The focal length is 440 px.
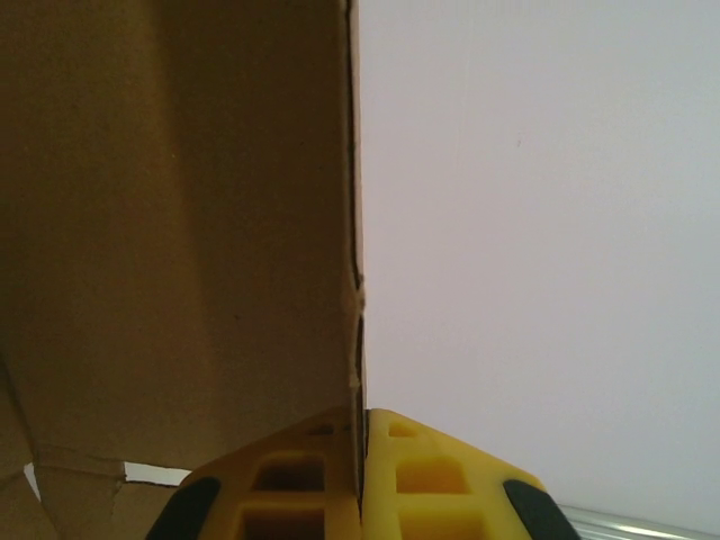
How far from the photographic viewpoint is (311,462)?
2.84 inches

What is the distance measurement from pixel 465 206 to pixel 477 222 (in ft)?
0.07

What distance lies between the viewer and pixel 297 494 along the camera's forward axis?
6.1cm

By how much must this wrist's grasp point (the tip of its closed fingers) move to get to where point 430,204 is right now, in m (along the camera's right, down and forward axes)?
(0.071, -0.104, 0.371)

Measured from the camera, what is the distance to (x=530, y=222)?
442mm

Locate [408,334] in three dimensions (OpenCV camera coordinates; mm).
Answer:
(57, 80, 542)

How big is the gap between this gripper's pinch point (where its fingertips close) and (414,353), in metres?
0.47

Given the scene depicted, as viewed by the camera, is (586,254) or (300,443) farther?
(586,254)

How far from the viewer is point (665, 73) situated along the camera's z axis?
14.30 inches

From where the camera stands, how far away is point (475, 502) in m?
0.06

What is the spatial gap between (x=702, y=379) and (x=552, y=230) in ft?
0.79

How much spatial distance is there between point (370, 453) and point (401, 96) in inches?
16.12

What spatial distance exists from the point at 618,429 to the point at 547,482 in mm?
127

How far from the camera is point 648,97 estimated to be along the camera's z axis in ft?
1.22

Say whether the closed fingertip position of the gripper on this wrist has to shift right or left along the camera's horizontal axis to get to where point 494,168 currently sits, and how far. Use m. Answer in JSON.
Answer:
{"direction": "right", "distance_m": 0.128}

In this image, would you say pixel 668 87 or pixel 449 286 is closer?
pixel 668 87

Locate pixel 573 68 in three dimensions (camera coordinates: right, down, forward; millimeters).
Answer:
(182, -174, 377)

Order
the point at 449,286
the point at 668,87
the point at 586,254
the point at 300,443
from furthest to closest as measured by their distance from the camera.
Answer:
the point at 449,286
the point at 586,254
the point at 668,87
the point at 300,443

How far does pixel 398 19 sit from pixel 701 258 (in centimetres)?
36.5

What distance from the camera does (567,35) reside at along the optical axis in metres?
0.37

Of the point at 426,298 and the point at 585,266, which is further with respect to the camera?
the point at 426,298

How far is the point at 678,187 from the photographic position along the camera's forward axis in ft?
1.30

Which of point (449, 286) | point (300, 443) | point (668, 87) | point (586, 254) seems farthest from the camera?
point (449, 286)

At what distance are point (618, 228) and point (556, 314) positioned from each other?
0.360 feet

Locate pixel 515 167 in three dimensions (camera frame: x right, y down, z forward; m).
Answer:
(0.148, -0.099, 0.424)

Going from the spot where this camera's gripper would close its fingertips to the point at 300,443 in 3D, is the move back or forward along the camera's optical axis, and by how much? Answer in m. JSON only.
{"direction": "back", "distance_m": 0.018}

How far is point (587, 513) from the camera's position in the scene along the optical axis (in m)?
0.58
